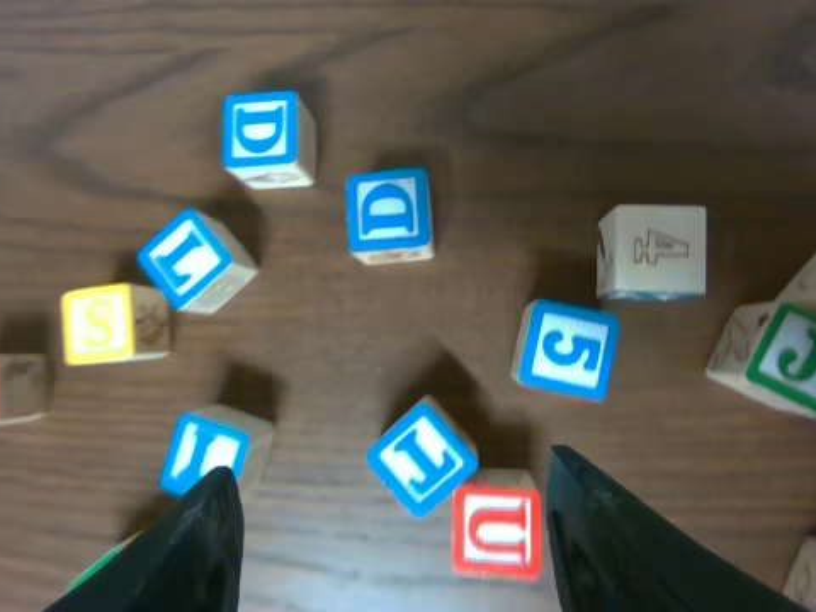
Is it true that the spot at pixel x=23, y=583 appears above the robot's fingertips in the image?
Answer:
No.
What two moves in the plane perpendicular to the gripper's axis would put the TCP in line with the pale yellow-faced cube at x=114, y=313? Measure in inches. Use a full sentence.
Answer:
It's 4.1 inches left and 0.9 inches down in the gripper's frame.
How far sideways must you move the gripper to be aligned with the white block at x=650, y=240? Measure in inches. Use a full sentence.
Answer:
The side offset from the fingertips to the white block at x=650, y=240 works out to 3.7 inches right.
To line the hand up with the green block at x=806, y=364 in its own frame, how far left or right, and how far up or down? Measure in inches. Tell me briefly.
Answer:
It's 5.6 inches right and 0.9 inches down.
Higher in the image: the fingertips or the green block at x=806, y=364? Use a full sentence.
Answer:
In the image, the green block at x=806, y=364 appears higher than the fingertips.
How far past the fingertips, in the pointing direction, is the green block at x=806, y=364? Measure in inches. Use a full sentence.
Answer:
The along-axis distance from the fingertips to the green block at x=806, y=364 works out to 3.3 inches.
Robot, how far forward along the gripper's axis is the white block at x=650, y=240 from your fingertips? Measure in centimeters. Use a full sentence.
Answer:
Only counting the approach direction, the white block at x=650, y=240 is forward of the fingertip plane by 11.1 centimeters.
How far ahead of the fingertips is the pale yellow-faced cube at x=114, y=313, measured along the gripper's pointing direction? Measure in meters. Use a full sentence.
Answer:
To be level with the pale yellow-faced cube at x=114, y=313, the gripper must still advance 0.125 meters.
